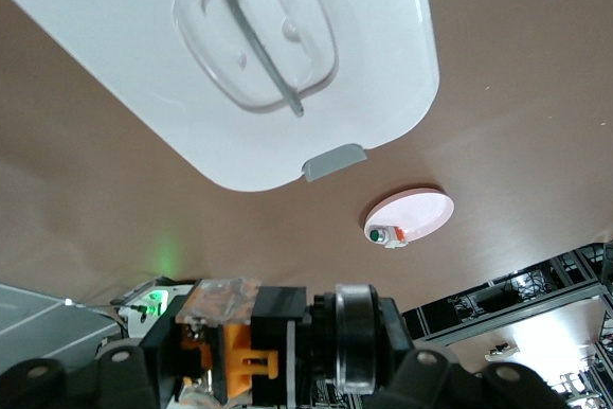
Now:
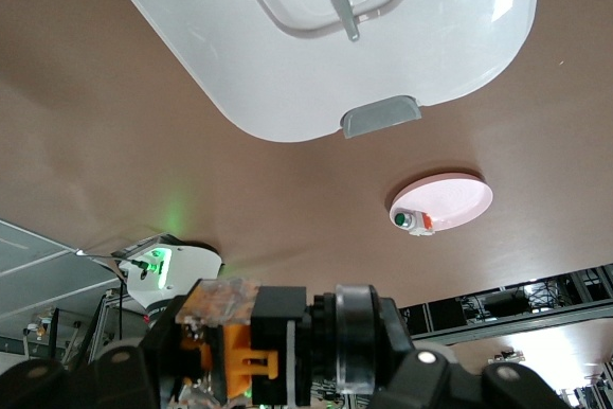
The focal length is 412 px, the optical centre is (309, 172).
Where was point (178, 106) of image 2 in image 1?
[161, 163]
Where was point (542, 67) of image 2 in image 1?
[472, 93]
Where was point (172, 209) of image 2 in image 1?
[164, 253]
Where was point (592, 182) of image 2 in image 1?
[539, 181]
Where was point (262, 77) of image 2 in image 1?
[232, 145]
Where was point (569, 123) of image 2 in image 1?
[506, 134]
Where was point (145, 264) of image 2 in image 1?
[144, 308]
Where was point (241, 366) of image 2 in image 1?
moved
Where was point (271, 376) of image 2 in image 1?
moved
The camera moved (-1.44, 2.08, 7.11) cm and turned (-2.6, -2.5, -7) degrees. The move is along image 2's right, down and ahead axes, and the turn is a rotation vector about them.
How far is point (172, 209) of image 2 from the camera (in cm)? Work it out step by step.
Same point in image 1: (164, 253)
Lens distortion: small
Without the rotation = (164, 253) rotated by (2.6, 2.5, 7) degrees = (177, 216)
Shift in y = 216 - 209 = 7 px, too small to triangulate
Estimated depth ≈ 71.7 cm
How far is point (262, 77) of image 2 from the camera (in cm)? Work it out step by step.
Same point in image 1: (232, 145)
Lens distortion: small
Without the rotation = (232, 145) rotated by (2.6, 2.5, 7) degrees = (255, 118)
Shift in y = 118 - 77 = 41 px
Pixels from centre = 118 - 172 = -54 px
Depth = (focal length · move down - pixels from centre · move ahead) / shift = (412 · 2.08 - (-54) · 7.11) / 41 = (856.96 - (-383.94)) / 41 = 1240.9 / 41 = 30.3 cm
